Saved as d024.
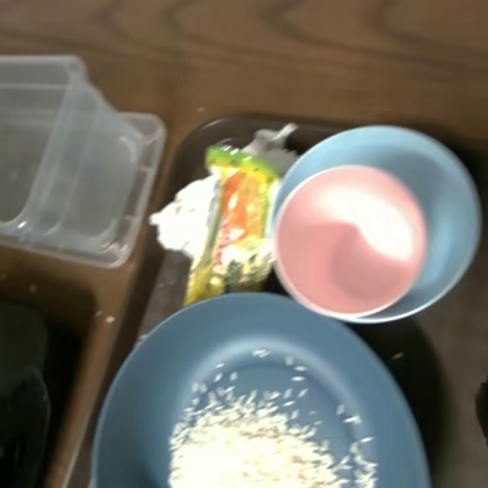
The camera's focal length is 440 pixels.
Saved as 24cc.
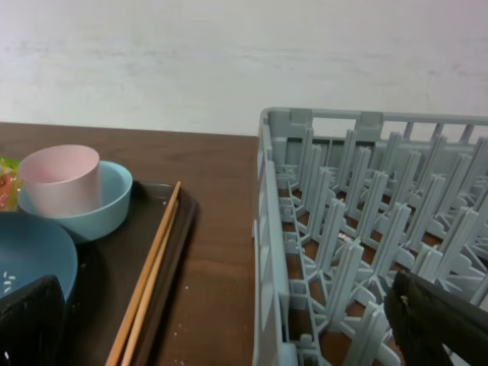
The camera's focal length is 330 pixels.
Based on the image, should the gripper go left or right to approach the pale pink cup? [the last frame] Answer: left
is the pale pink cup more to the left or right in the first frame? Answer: right
